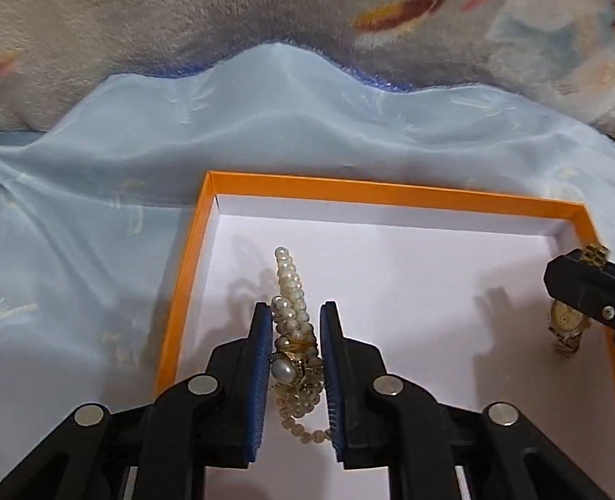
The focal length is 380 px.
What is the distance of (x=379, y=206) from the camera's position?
7.22 inches

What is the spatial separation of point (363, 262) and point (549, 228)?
4.51 inches

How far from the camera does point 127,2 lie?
0.16 m

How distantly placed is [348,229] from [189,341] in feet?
0.31

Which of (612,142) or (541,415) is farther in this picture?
(612,142)

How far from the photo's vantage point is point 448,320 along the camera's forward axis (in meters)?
0.17

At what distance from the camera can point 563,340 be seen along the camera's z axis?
0.16m

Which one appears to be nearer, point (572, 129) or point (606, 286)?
point (606, 286)

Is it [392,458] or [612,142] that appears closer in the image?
[392,458]

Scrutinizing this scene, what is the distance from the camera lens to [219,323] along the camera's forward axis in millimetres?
165

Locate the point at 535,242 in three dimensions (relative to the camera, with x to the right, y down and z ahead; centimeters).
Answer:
(13.1, -0.2, 18.9)

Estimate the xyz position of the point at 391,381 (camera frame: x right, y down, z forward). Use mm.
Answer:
(19, 29, 79)

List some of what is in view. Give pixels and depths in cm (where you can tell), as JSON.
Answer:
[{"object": "orange box", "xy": [418, 192], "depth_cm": 17.1}, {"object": "pearl bracelet", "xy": [292, 308]}]

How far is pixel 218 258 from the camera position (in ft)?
0.59

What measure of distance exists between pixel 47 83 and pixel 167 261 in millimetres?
148

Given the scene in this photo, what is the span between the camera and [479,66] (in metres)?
0.22

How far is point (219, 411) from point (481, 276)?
0.508 feet

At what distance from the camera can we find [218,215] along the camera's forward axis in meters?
0.18
